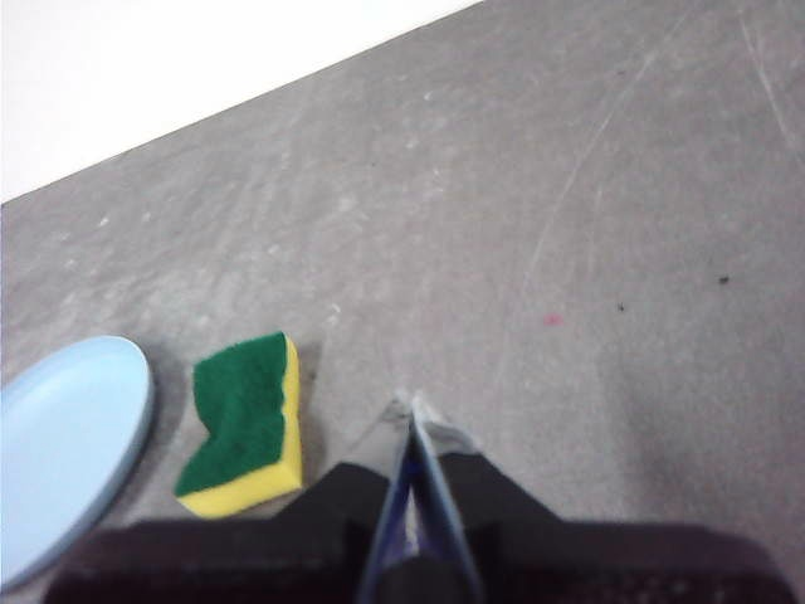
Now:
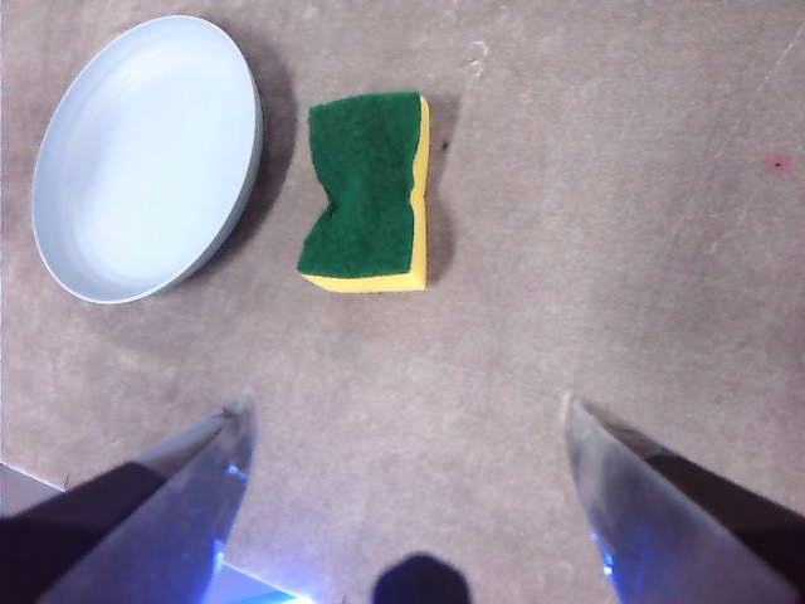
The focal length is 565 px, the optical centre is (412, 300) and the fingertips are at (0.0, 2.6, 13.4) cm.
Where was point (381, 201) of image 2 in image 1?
[254, 414]
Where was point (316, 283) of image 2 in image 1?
[195, 510]
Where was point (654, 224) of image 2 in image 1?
[481, 382]
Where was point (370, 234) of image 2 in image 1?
[243, 439]
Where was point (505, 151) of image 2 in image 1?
[360, 366]
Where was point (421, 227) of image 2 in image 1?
[293, 431]
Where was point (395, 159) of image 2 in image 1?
[266, 382]
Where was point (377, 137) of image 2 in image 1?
[251, 368]
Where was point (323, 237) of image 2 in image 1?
[201, 457]
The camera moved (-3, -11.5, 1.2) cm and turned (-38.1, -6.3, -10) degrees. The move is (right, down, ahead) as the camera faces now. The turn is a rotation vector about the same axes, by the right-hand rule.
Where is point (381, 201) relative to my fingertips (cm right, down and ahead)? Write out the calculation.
In image 1: (254, 414)
Lens distortion: small
Without the rotation = (254, 414) rotated by (38.1, 6.3, 10) degrees = (325, -8)
Shift in y = -8 - 201 = -209 px
Pixels from centre = -8 - 300 = -308 px
Depth = (focal length · move down - pixels from centre · move ahead) / shift = (565 · (-11.5) - (-308) · 1.2) / (-209) = (-6497.5 - (-369.6)) / (-209) = -6127.9 / (-209) = 29.3 cm
Right of the camera = (x - centre x) · depth / focal length = (381 - 412) · 29.3 / 565 = -1.6 cm
Down from the camera = (y - centre y) · depth / focal length = (201 - 300) · 29.3 / 565 = -5.1 cm
From the fingertips = (right, down, depth) - fingertips = (-1.6, -5.1, 29.3) - (0.0, 2.6, 13.4) = (-1.6, -7.7, 15.9) cm
Would closing now pinch that exact spot? no
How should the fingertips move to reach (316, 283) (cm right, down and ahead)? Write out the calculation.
In image 1: (195, 510)
Lens distortion: small
Without the rotation = (195, 510) rotated by (38.1, 6.3, 10) degrees = (266, 86)
Shift in y = 86 - 283 = -197 px
Pixels from centre = 86 - 300 = -214 px
Depth = (focal length · move down - pixels from centre · move ahead) / shift = (565 · (-11.5) - (-214) · 1.2) / (-197) = (-6497.5 - (-256.8)) / (-197) = -6240.7 / (-197) = 31.7 cm
Right of the camera = (x - centre x) · depth / focal length = (316 - 412) · 31.7 / 565 = -5.4 cm
Down from the camera = (y - centre y) · depth / focal length = (283 - 300) · 31.7 / 565 = -1.0 cm
From the fingertips = (right, down, depth) - fingertips = (-5.4, -1.0, 31.7) - (0.0, 2.6, 13.4) = (-5.4, -3.6, 18.3) cm
Would closing now pinch that exact spot? no
